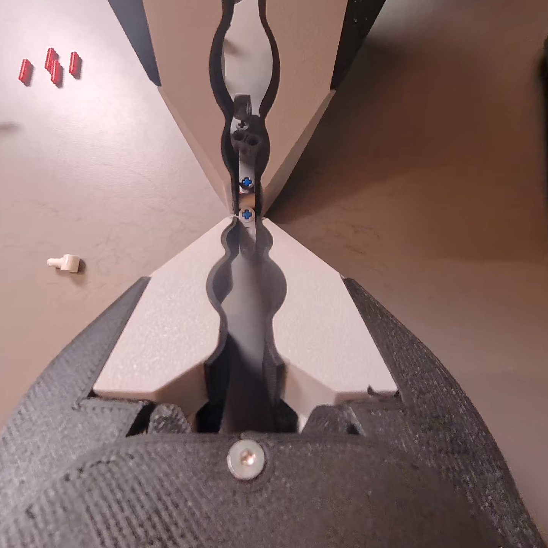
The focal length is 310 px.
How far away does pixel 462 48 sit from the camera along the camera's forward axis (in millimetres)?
169

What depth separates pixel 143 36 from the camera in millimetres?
90

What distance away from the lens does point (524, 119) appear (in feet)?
0.532

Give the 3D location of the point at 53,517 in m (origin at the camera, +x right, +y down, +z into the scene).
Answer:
(-0.032, 0.034, 0.044)

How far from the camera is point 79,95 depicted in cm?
17.1

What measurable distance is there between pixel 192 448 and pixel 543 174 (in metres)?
0.194

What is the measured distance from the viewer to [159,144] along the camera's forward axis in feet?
0.540

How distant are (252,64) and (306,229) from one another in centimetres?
10.6

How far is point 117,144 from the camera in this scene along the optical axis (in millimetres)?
165

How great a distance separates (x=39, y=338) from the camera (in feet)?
0.488

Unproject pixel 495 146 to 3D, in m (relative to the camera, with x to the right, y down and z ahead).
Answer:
(0.110, -0.066, 0.160)

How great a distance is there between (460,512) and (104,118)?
0.710 feet

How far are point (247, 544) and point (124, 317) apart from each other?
2.20 inches

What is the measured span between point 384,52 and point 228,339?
0.180 m

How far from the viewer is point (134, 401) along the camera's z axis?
63mm

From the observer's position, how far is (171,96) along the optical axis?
10.3 cm

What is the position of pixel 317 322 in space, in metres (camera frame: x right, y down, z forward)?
(0.010, 0.012, 0.083)
